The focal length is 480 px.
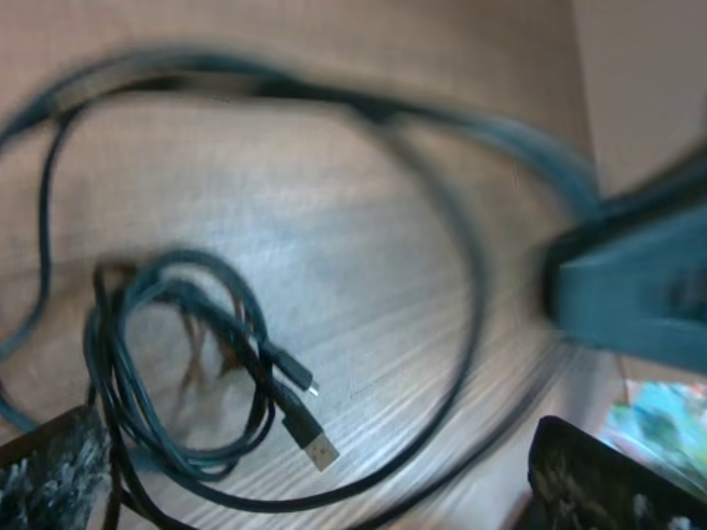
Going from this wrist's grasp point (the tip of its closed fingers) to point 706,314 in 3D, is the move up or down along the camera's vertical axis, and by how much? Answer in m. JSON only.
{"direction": "up", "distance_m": 0.026}

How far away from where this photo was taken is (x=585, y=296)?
0.083m

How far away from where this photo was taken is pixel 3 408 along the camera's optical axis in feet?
0.535

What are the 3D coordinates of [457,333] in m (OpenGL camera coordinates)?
(0.088, -0.059, -0.416)

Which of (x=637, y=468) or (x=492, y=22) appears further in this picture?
(x=492, y=22)

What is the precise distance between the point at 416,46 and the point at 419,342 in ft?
0.795

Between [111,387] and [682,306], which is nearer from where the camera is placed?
[682,306]

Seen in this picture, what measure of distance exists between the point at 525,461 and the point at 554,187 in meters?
0.344

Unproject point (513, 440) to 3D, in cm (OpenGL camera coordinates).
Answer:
(15.9, -17.6, -48.6)

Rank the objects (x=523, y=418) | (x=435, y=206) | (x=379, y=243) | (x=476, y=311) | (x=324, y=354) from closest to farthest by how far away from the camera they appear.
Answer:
(x=324, y=354), (x=379, y=243), (x=435, y=206), (x=476, y=311), (x=523, y=418)

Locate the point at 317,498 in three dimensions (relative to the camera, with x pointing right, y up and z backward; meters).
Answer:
(-0.021, -0.137, -0.278)

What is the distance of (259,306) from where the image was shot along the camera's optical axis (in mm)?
255

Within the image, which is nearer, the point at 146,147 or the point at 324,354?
the point at 146,147

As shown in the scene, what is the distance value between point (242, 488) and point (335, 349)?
3.77 inches

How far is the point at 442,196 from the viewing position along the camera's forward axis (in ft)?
1.353

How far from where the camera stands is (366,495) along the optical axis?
311mm

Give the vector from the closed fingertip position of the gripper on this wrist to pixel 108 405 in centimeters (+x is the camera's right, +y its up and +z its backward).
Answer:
(-9.1, -2.2, -9.0)

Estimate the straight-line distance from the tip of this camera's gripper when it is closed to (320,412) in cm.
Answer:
19.8

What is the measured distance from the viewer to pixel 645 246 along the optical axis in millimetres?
80

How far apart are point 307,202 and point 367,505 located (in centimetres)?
20.0

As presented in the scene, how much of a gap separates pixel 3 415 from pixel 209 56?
18.8 cm

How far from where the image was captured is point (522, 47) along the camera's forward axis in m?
0.588

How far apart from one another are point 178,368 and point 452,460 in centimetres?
26.7

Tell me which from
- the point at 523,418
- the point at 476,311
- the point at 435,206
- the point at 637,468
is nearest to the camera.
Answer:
the point at 637,468

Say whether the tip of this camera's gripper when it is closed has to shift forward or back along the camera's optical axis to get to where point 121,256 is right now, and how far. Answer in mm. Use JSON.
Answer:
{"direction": "forward", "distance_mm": 105}

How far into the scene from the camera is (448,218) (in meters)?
0.419

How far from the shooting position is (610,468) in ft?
0.242
